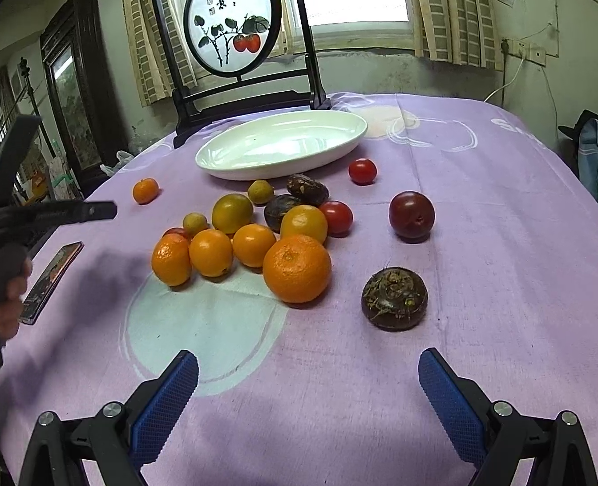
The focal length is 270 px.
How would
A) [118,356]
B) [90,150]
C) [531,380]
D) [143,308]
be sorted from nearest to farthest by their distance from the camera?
1. [531,380]
2. [118,356]
3. [143,308]
4. [90,150]

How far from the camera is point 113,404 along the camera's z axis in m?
0.061

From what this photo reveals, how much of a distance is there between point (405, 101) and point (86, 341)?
0.662 meters

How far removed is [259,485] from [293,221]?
0.577 feet

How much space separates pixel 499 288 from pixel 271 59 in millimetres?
1235

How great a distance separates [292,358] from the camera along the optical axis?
0.153 metres

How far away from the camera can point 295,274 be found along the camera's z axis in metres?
0.166

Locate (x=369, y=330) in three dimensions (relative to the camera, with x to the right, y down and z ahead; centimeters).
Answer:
(4.3, 5.3, 15.7)

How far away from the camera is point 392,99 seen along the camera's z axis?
523 mm

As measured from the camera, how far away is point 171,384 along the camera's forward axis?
3.17 inches

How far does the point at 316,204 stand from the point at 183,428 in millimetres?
215

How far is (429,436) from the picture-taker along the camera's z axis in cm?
10.0

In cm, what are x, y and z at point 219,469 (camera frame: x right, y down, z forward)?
(-4.5, 11.8, 10.4)

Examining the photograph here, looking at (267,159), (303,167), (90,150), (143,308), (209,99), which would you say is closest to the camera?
(143,308)

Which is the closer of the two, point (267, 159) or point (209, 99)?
point (267, 159)

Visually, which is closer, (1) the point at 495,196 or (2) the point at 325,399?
(2) the point at 325,399

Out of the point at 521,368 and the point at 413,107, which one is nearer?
the point at 521,368

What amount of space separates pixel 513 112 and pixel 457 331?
1197 millimetres

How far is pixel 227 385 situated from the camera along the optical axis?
145mm

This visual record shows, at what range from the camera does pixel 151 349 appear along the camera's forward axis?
0.174 meters

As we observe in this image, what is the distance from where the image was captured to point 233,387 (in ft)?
0.471

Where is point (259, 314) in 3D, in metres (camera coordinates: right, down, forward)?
(-0.028, 0.049, 0.183)

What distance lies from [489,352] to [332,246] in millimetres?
144
